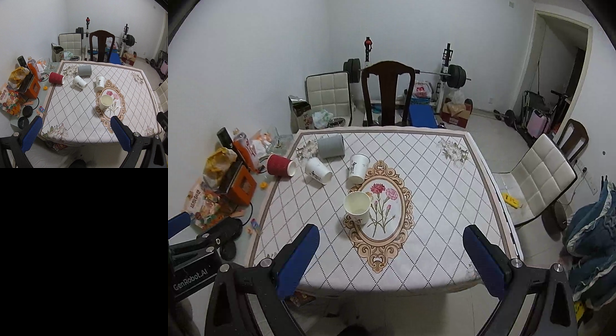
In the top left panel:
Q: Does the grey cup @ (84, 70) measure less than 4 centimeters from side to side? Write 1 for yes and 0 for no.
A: 0
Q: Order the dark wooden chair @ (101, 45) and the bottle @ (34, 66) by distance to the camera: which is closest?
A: The bottle.
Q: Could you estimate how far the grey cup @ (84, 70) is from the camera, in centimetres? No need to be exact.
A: Around 63 centimeters.
